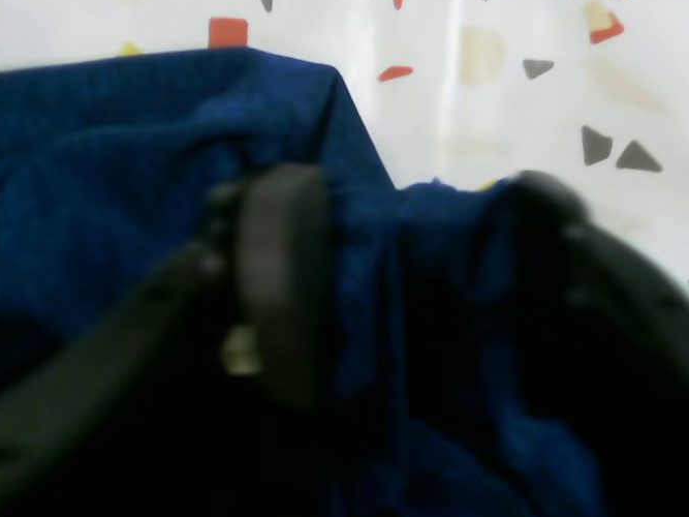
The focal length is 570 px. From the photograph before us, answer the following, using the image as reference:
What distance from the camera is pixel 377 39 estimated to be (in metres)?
0.128

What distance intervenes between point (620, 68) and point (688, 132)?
0.84 inches

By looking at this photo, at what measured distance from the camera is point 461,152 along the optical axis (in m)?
0.129

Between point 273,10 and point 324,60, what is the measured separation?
0.016 meters

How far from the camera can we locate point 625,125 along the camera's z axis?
0.121 metres

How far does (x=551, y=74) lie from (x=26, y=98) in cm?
11.4

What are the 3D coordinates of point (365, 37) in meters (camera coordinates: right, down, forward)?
(0.005, -0.050, 0.128)

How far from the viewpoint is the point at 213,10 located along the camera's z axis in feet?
0.435

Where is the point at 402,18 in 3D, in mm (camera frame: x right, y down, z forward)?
(13, -54, 126)

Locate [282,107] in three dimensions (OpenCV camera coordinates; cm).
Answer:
(-1.2, -3.1, 12.0)

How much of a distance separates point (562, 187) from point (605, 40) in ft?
0.110

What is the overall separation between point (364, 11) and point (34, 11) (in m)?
0.077

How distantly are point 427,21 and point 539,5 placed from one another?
25mm

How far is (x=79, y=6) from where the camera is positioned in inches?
5.42

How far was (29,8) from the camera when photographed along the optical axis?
0.459 ft

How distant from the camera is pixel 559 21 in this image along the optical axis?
0.120 m

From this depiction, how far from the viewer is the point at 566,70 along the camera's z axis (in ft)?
0.399

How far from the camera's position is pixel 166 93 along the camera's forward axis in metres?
0.126
